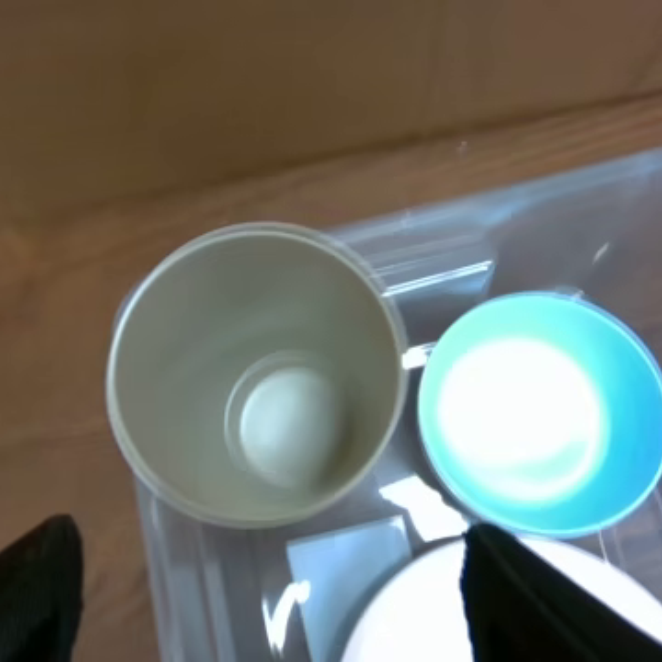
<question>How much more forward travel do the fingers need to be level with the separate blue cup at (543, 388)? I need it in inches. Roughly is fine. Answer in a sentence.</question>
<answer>Along the tool axis, the separate blue cup at (543, 388) sits beyond the tool tip by 9 inches.</answer>
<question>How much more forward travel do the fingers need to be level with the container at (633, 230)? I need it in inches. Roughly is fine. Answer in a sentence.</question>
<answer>Along the tool axis, the container at (633, 230) sits beyond the tool tip by 8 inches.</answer>
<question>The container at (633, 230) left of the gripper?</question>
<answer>No.</answer>
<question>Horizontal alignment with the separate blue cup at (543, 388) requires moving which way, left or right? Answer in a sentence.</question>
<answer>To reach the separate blue cup at (543, 388), the hand has to go right.</answer>
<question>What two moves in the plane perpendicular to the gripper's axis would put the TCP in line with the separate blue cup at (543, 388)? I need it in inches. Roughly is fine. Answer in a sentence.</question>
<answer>The gripper should go 6 inches to the right and 4 inches down.</answer>
